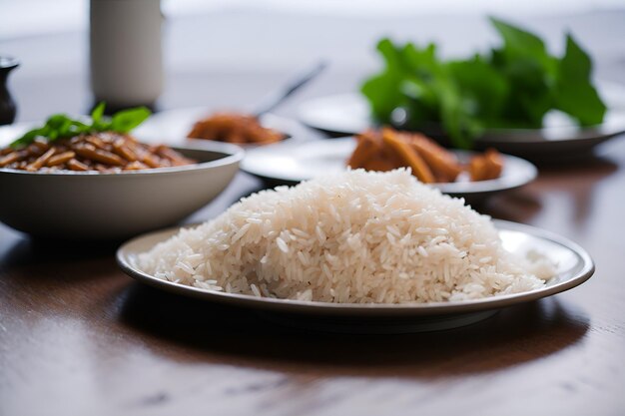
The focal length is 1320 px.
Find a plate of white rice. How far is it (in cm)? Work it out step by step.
Pixel: (356, 252)
Edges: (121, 248), (588, 256)
Size in the image = sqrt((588 - 121)**2 + (256 - 248)**2) = 467 px
Actual size ~ 23.6 cm
Distance from the camera = focal length * actual size / size in the image = 1320 * 23.6 / 467 = 66.7 cm
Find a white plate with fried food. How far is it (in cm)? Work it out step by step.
Pixel: (343, 151)
Edges: (246, 157), (535, 177)
Size in the image = sqrt((535 - 246)**2 + (177 - 157)**2) = 290 px
Actual size ~ 22.4 cm
Distance from the camera = focal length * actual size / size in the image = 1320 * 22.4 / 290 = 102.0 cm
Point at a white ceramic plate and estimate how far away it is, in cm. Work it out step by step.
Pixel: (392, 312)
Edges: (133, 276), (592, 272)
Size in the image = sqrt((592 - 133)**2 + (276 - 272)**2) = 459 px
Actual size ~ 22.7 cm
Distance from the camera = focal length * actual size / size in the image = 1320 * 22.7 / 459 = 65.3 cm
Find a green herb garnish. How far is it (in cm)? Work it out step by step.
Pixel: (483, 86)
Edges: (361, 90), (591, 82)
Size in the image = sqrt((591 - 361)**2 + (90 - 82)**2) = 230 px
Actual size ~ 20.6 cm
Distance from the camera = focal length * actual size / size in the image = 1320 * 20.6 / 230 = 118.2 cm
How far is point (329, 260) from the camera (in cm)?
65.1
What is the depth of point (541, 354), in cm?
64.4
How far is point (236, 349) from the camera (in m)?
0.643
